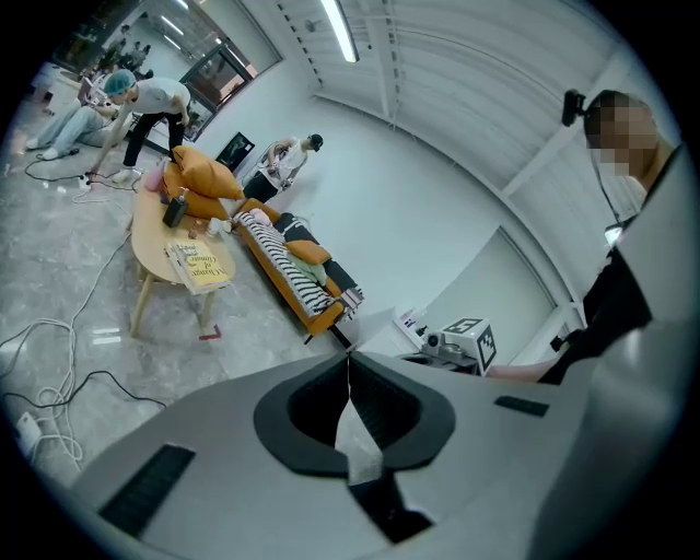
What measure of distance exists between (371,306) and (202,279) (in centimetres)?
171.7

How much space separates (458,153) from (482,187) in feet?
1.76

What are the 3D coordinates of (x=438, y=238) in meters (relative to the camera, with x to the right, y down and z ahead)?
(1.076, -0.428, 1.780)

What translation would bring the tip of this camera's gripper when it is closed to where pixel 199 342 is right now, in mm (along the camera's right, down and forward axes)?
(-833, 328, 602)

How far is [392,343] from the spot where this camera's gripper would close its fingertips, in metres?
1.47

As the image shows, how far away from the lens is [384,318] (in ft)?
6.20

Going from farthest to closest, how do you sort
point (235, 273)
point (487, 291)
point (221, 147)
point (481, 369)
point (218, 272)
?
1. point (221, 147)
2. point (487, 291)
3. point (235, 273)
4. point (218, 272)
5. point (481, 369)

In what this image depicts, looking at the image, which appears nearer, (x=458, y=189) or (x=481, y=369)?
(x=481, y=369)

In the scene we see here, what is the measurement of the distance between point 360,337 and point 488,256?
1915 mm

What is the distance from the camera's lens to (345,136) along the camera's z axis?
2242mm

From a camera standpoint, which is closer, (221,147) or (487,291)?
(487,291)

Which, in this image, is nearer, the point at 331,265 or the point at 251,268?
the point at 251,268

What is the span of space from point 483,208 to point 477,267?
751mm

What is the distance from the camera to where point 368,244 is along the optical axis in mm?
2014

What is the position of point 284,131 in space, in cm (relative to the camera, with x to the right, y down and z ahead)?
(-124.7, -291.8, 262.1)

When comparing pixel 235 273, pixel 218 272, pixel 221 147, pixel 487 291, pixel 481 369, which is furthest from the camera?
pixel 221 147

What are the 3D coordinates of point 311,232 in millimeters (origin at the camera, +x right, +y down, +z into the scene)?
(-493, -601, 2253)

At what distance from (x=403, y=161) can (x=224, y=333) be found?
272.4cm

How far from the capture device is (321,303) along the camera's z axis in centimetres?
146.5

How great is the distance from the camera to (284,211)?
239.4cm

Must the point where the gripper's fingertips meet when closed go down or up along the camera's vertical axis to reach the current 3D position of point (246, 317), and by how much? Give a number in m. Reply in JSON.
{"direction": "down", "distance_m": 0.279}

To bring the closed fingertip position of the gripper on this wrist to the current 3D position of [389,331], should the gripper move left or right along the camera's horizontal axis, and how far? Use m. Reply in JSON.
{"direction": "right", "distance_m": 0.381}

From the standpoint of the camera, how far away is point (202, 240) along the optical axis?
68.5 centimetres

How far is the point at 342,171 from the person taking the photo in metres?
2.20

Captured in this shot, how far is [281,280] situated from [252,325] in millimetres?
495

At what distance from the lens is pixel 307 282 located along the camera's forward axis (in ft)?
5.24

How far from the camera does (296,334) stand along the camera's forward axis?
150.5 cm
